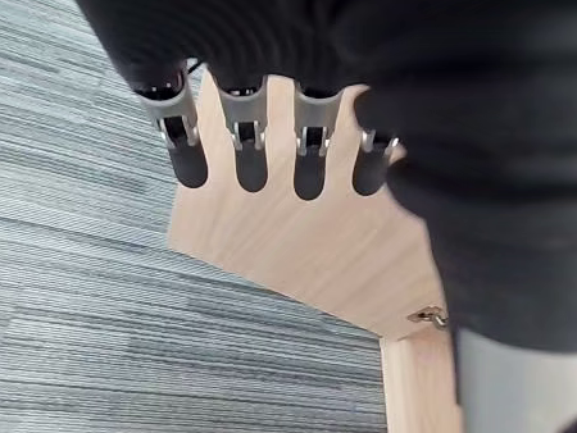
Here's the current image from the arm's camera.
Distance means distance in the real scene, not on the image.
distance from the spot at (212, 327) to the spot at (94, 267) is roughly 7.1 in
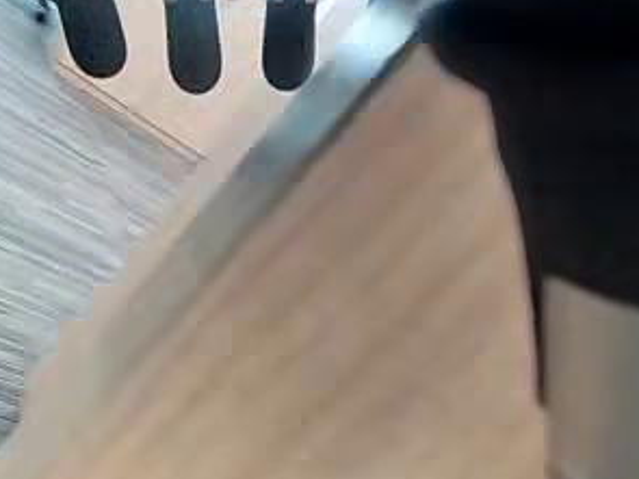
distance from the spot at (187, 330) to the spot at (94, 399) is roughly 0.9 in
